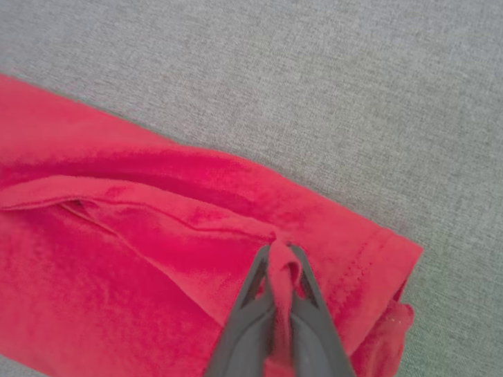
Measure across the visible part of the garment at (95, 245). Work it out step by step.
True size ~ 12.0 cm
Endpoints: (49, 375), (138, 126)
Size in the image = sqrt((138 - 49)**2 + (375 - 126)**2) = 264 px
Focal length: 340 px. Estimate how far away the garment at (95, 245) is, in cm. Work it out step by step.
Distance from the camera = focal length * true size / size in the image = 340 * 12.0 / 264 = 15.5 cm
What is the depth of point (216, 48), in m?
0.184
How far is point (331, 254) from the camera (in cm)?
13.3
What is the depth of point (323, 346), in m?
0.065
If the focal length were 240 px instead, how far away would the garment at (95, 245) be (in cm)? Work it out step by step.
Distance from the camera = focal length * true size / size in the image = 240 * 12.0 / 264 = 10.9 cm
